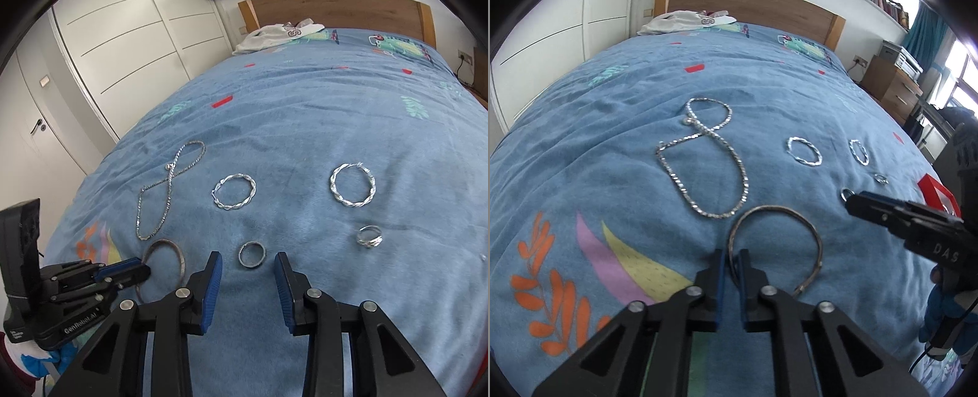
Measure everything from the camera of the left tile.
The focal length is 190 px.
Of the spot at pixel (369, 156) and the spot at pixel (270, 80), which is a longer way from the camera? It's the spot at pixel (270, 80).
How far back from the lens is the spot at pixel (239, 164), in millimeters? Close to 192 millimetres.
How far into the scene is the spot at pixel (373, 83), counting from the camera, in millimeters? Depth: 257 millimetres.
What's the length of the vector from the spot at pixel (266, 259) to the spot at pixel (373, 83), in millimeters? ~386 millimetres
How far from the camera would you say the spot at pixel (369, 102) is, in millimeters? Approximately 209 millimetres.
